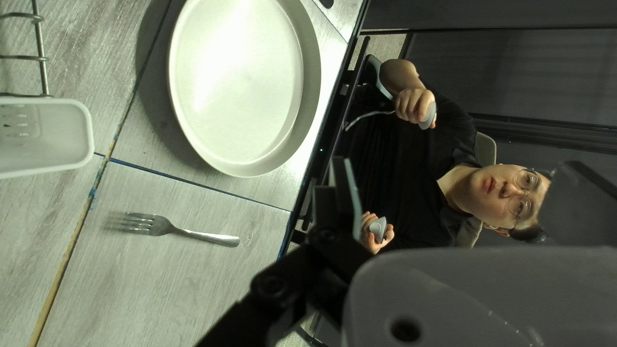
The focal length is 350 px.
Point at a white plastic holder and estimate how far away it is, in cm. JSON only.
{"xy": [45, 137], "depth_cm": 27.4}
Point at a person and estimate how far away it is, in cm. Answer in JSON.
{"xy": [418, 161], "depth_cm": 86.2}
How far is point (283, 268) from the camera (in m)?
0.101
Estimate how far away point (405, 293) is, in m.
0.072
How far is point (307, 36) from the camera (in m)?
0.501
